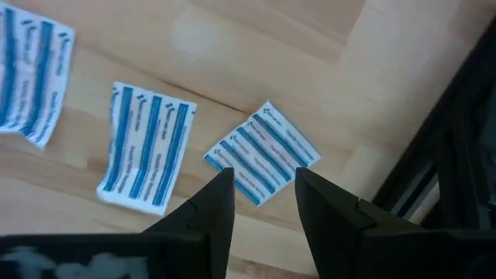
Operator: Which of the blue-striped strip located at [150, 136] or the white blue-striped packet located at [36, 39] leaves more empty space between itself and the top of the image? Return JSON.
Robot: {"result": "the blue-striped strip"}
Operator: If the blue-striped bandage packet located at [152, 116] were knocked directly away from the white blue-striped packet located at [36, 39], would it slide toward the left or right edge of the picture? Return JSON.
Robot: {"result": "right"}
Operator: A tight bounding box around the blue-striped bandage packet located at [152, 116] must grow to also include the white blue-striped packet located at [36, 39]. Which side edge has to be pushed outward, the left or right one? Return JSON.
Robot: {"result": "left"}
